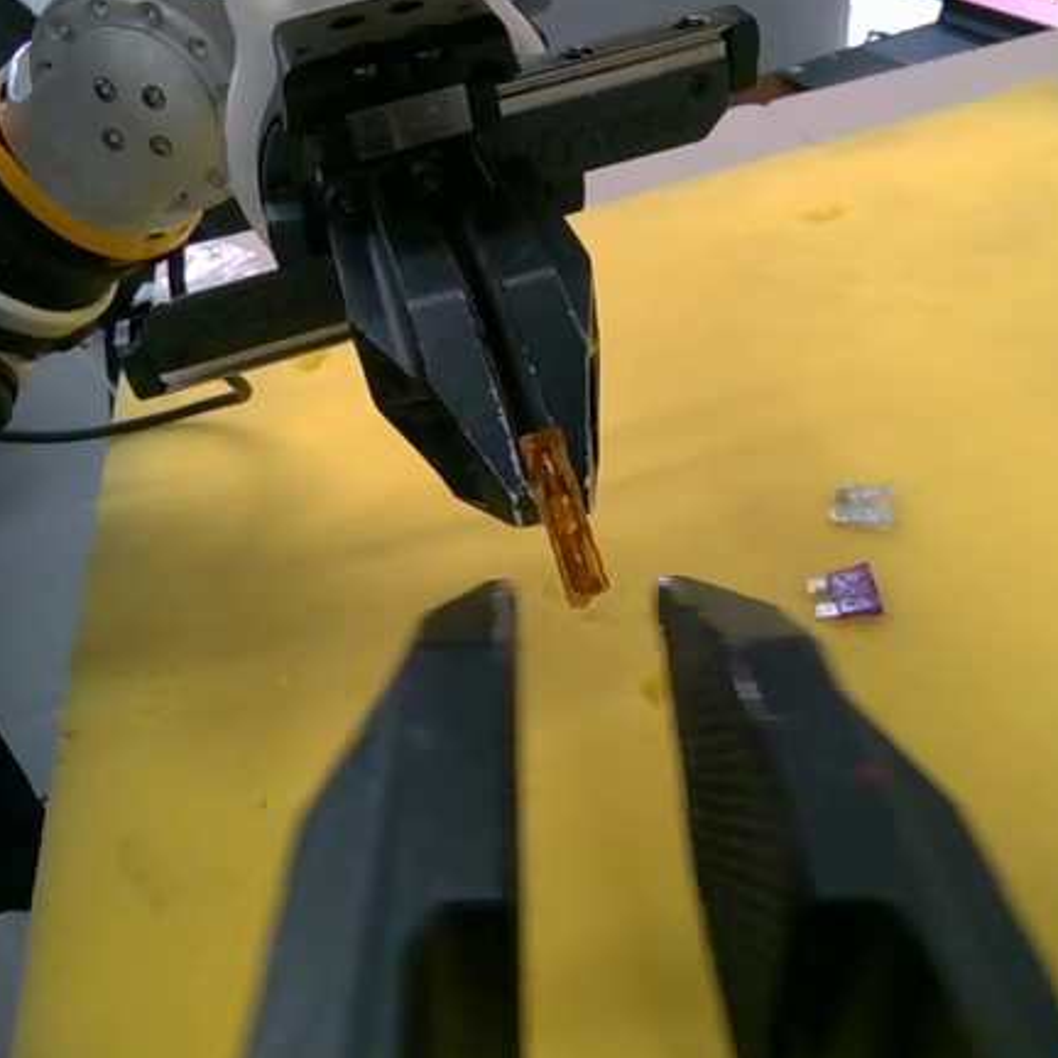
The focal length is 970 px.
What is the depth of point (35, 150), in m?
0.244
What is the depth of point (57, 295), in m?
0.283
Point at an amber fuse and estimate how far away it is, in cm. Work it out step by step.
Position in the image: (562, 513)
Opposite edges: (537, 431), (590, 602)
Size in the image = √((590 − 537)² + (602 − 431)²) = 179 px
True size ≈ 2.1 cm
Depth = focal length × true size / size in the image = 970 × 2.1 / 179 = 11.4 cm
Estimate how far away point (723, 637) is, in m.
0.082
